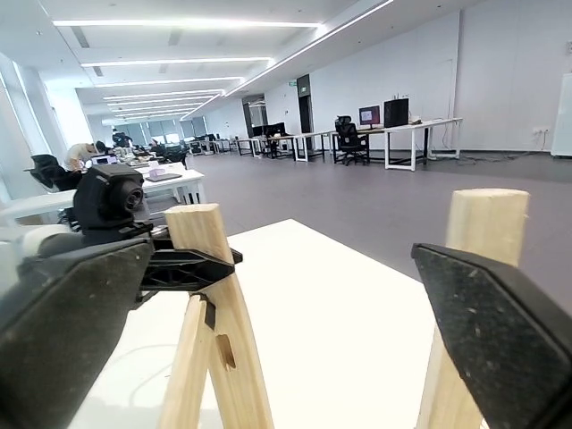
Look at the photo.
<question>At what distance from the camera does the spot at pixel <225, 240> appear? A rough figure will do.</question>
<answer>Depth: 183 mm.</answer>
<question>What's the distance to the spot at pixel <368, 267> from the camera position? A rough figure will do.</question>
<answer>It's roughly 539 mm from the lens.</answer>
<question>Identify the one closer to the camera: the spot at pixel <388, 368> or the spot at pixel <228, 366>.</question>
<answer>The spot at pixel <228, 366>, it seems.</answer>
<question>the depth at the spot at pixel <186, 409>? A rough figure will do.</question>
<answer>132 mm.</answer>
